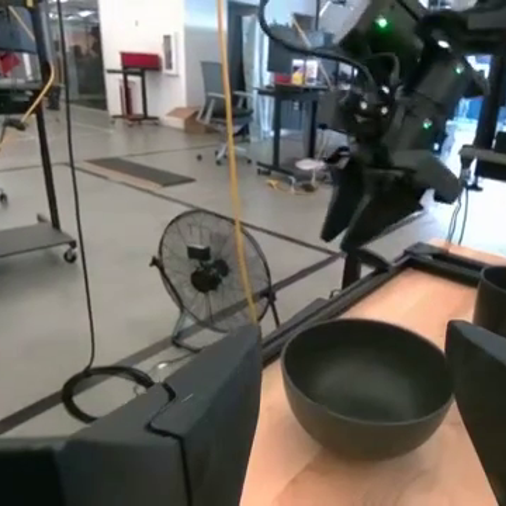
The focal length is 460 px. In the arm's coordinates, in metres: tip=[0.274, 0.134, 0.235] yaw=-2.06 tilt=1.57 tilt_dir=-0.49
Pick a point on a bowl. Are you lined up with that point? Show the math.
Bowl: pixel (368, 383)
Where the gripper would land if it went straight down: below the picture
Error right in the picture ≈ 0.065 m
Error up in the picture ≈ 0.279 m
Picture right, in the arm's axes = (cos(yaw), sin(yaw)) = (cos(-2.06), sin(-2.06)) = (-0.470, -0.883)
Picture up, in the arm's axes = (-sin(yaw), cos(yaw)) = (0.883, -0.470)
Move = error right · picture right + error up · picture up = 0.065 · (-0.470, -0.883) + 0.279 · (0.883, -0.470) = (0.216, -0.189) m
Target = tip + move = (0.274, 0.134) + (0.216, -0.189) = (0.490, -0.055) m
Distance to move = √(0.216² + (-0.189)²) = 0.287 m
Lined up (within 0.02 m)? 0.287 ≥ 0.02, so no
